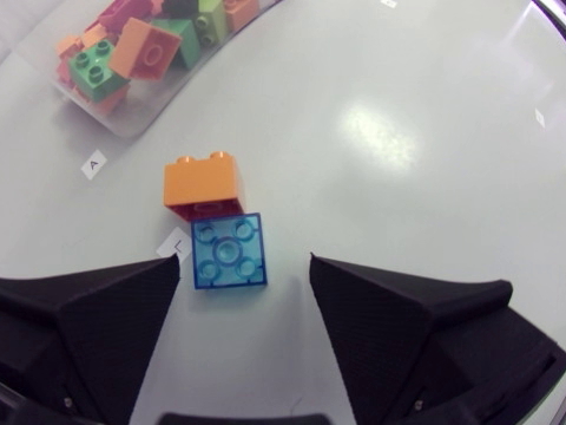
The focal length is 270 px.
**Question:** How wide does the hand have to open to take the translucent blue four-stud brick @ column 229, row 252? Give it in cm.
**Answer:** 3.0 cm wide.

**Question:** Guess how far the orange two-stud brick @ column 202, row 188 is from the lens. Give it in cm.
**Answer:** The camera is 10.9 cm from the orange two-stud brick @ column 202, row 188.

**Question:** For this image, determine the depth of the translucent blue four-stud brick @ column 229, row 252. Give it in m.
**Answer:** About 0.112 m from the camera.

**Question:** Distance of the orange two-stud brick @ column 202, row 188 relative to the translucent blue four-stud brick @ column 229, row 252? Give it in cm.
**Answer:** roughly 2.9 cm

